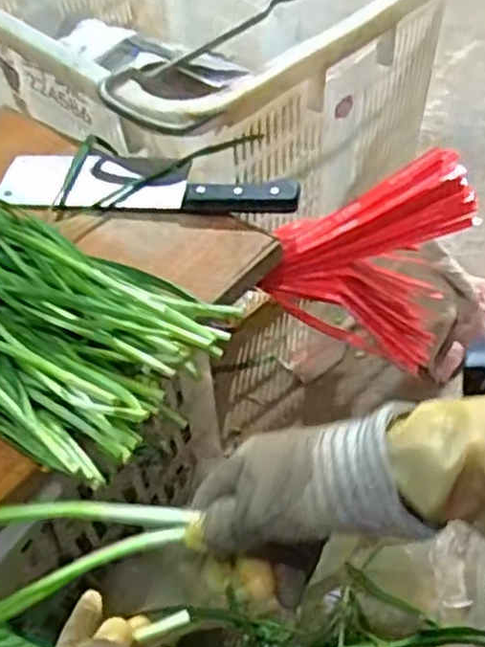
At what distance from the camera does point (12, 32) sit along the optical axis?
78.1cm

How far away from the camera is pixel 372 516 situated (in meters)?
0.345

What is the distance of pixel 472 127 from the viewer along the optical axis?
45.87 inches

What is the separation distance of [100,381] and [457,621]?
0.412 m

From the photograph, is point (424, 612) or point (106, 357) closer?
point (106, 357)

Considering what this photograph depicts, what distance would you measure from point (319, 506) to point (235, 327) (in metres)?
0.604

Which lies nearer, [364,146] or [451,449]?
[451,449]

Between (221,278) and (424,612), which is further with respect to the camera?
(424,612)

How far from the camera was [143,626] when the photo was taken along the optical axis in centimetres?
36.2

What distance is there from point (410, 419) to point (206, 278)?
271 mm

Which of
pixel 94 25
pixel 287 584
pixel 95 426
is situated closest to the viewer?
pixel 287 584

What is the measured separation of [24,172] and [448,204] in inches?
15.10

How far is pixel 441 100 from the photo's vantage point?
4.018ft

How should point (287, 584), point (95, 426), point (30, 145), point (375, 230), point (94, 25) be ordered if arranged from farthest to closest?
1. point (94, 25)
2. point (30, 145)
3. point (375, 230)
4. point (95, 426)
5. point (287, 584)

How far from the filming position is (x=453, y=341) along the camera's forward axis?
89.6 centimetres

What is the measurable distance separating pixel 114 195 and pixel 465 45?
90.5 centimetres

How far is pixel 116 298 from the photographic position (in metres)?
0.512

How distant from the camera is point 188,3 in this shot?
1301 millimetres

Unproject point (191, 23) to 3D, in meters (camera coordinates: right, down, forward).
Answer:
(-0.085, -0.511, 1.322)

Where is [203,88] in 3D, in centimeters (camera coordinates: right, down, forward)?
(-5.2, -31.7, 104.1)

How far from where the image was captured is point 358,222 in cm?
64.5

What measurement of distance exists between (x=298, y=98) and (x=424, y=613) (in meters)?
0.507

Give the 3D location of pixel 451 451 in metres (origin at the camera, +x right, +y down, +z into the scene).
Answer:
(0.096, 0.058, 0.331)
